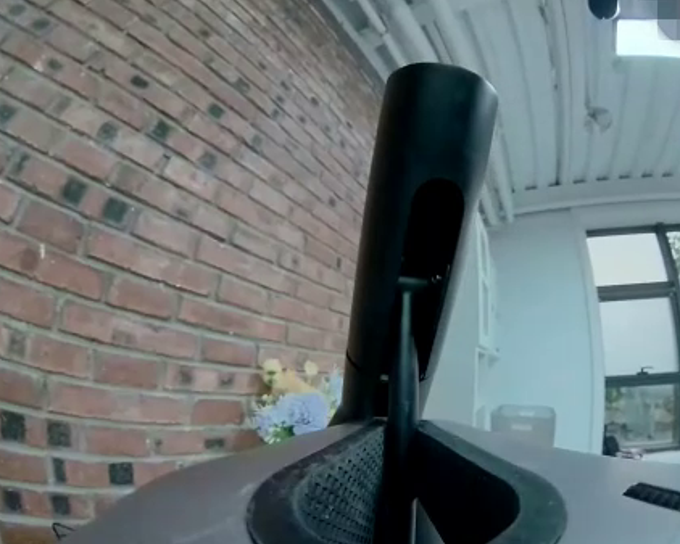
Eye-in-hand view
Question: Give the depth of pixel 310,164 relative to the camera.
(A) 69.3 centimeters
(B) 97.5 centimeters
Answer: (A) 69.3 centimeters

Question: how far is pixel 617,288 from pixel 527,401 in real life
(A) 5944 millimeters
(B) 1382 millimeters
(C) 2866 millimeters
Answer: (B) 1382 millimeters

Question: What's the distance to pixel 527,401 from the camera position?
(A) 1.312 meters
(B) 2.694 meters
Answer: (A) 1.312 meters

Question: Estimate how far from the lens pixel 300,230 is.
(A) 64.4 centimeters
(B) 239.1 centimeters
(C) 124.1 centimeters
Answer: (A) 64.4 centimeters

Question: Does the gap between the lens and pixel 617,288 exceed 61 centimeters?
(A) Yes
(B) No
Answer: (A) Yes

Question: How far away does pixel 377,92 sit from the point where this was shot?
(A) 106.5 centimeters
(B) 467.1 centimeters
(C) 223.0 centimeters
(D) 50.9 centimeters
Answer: (A) 106.5 centimeters

